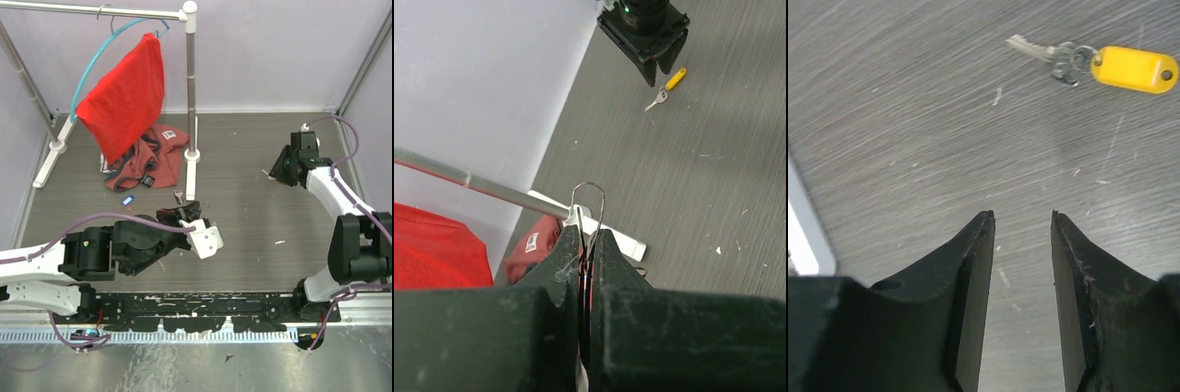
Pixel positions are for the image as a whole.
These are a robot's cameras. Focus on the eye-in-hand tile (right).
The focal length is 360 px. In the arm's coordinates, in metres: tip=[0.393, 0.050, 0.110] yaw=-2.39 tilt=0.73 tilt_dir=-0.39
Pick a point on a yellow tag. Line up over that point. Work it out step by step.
Yellow tag: at (1094, 62)
Where the gripper would land: (1073, 175)
Offset right in the image: about 0.012 m
Offset up in the image: about 0.070 m
Image right, in the arm's axes = (cos(yaw), sin(yaw)) = (cos(-2.39), sin(-2.39)) = (-0.731, -0.683)
Image up, in the arm's axes = (-sin(yaw), cos(yaw)) = (0.683, -0.731)
Move = offset right * image right + offset up * image up = 0.012 * (-0.731, -0.683) + 0.070 * (0.683, -0.731) = (0.039, -0.059) m
Goal = tip + move = (0.393, 0.050) + (0.039, -0.059) = (0.432, -0.009) m
Length of the move = sqrt(0.039^2 + (-0.059)^2) = 0.071 m
Lined up before the move (within 0.02 m)? 0.071 >= 0.02, so no
